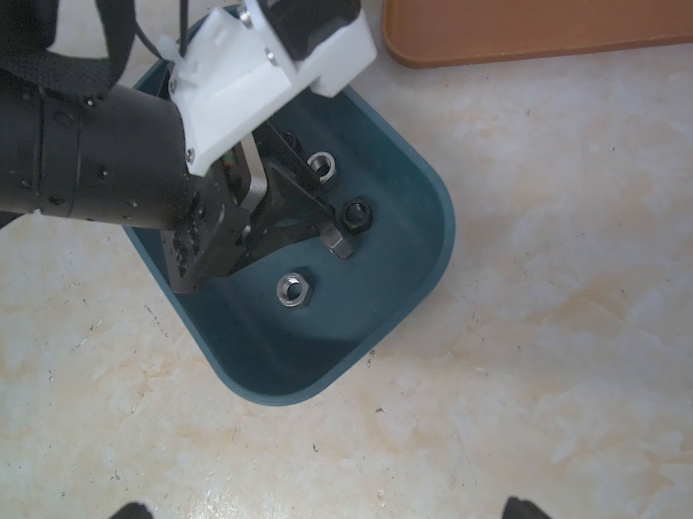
Q: how much do we translate the arm in the plane normal to the approach direction to target the black nut seen at column 356, row 215
Roughly is fine.
A: right: 17 millimetres, up: 20 millimetres
Q: What's the forward offset of the silver nut seen at column 294, row 288 from the fingertips along the tool axis? Roughly is fine.
A: 188 millimetres
Q: does the tool need to go right to center on the silver nut seen at column 294, row 288
A: nope
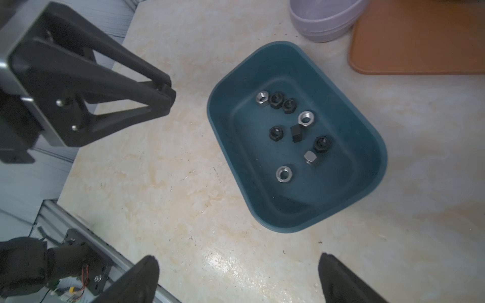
Q: how much do we translate the arm in the plane normal to the approach direction to target the black nut seen at column 276, row 130
Roughly is fine.
A: right: 62 millimetres, up: 3 millimetres
Q: What's the forward offset of the black nut seen at column 276, row 130 from the fingertips along the tool axis? Roughly is fine.
A: 216 millimetres
Q: does the tool need to go right to center on the silver nut seen at column 263, row 95
A: yep
